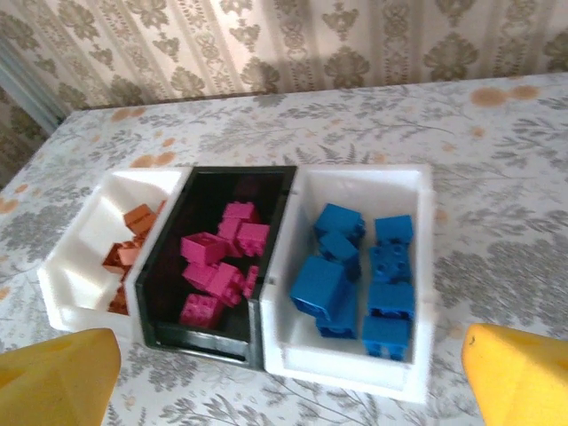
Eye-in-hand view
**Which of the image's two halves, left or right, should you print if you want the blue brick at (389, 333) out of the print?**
left

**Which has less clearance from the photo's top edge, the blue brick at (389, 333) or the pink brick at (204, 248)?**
the pink brick

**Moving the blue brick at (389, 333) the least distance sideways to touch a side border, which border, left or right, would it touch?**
right

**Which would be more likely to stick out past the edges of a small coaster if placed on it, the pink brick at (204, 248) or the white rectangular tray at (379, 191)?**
the white rectangular tray

